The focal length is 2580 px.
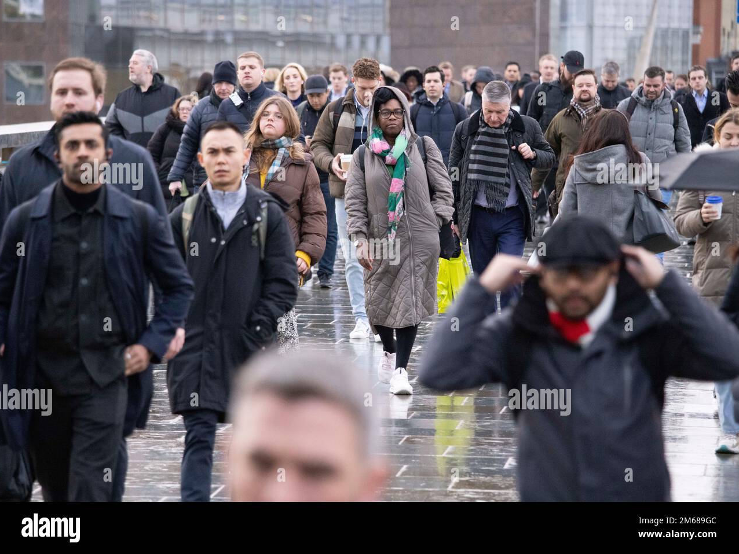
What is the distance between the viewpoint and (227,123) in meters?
12.7

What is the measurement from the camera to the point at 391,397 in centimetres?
1819

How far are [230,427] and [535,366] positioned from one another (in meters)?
9.13

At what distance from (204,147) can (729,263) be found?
417cm

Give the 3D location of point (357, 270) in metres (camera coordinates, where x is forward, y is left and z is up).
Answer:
(23.02, 0.11, 0.06)

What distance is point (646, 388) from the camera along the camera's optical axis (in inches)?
300

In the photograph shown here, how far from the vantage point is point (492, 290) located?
8.07 m

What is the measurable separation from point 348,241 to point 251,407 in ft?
63.7

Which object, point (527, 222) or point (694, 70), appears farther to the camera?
point (694, 70)

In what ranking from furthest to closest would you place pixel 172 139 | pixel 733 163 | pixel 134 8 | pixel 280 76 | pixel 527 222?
pixel 134 8, pixel 280 76, pixel 172 139, pixel 527 222, pixel 733 163

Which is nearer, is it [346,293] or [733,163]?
[733,163]

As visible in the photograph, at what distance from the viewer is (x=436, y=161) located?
18.6 m

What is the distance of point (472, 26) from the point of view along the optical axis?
7094 cm

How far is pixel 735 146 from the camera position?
50.5ft

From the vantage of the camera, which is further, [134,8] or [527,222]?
[134,8]

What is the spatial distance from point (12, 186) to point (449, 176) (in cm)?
800

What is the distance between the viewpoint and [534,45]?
70.9 metres

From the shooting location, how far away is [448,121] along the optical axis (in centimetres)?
2716

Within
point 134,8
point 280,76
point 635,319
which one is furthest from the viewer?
point 134,8

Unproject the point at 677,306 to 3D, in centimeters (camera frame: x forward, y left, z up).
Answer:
(783, -94, -9)

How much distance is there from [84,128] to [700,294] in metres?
6.28

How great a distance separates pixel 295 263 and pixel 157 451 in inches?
119

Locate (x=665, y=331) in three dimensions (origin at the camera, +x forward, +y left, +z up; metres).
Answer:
(7.76, -0.89, -0.17)
